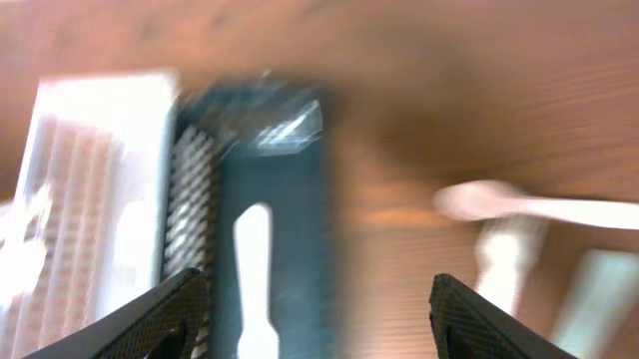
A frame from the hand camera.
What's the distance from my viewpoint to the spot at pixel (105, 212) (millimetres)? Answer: 324 millimetres.
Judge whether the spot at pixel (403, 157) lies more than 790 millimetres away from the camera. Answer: No.
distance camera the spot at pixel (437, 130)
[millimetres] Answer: 319 millimetres.
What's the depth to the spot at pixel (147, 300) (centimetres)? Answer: 7.6 centimetres.
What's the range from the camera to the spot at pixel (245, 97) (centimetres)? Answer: 25.6 centimetres.
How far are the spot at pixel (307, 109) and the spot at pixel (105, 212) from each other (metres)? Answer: 0.228 metres.
